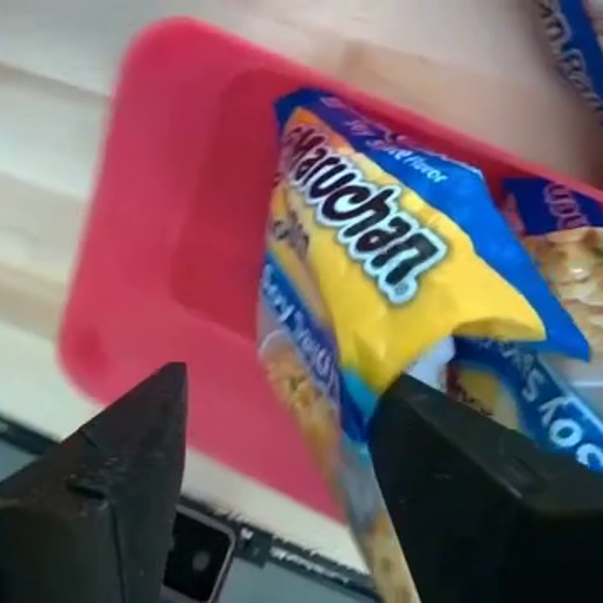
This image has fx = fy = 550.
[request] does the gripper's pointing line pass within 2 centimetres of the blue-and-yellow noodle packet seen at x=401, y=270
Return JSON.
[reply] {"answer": false}
